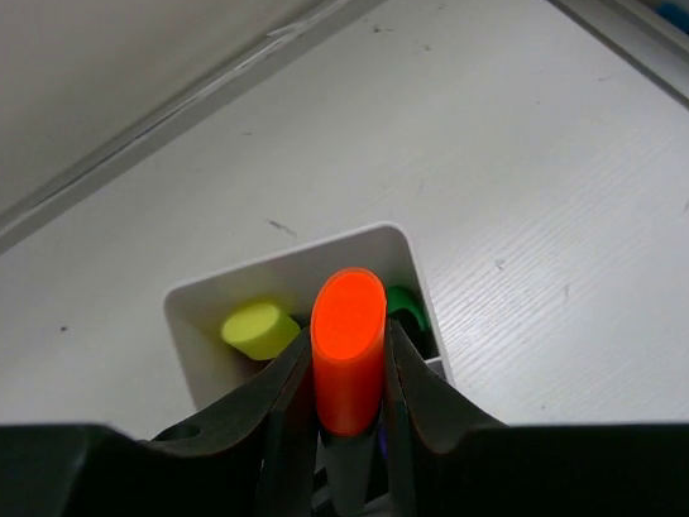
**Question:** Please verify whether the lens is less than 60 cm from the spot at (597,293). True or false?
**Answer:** true

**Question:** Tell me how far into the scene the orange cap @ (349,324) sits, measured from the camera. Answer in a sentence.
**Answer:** Seen from the camera, the orange cap @ (349,324) lies at a depth of 11.9 cm.

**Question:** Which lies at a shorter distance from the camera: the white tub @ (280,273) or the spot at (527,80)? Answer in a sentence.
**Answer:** For the white tub @ (280,273) versus the spot at (527,80), closer to the camera is the white tub @ (280,273).

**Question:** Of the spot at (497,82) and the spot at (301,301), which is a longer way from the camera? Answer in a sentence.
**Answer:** Comparing the spot at (497,82) with the spot at (301,301), the object at greater depth is the spot at (497,82).

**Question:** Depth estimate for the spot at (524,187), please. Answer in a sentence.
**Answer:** Along the camera's viewing axis, the spot at (524,187) is 31.7 cm out.

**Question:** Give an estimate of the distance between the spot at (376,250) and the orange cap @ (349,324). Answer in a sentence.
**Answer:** Measured point to point, the spot at (376,250) and the orange cap @ (349,324) are 7.4 cm apart.

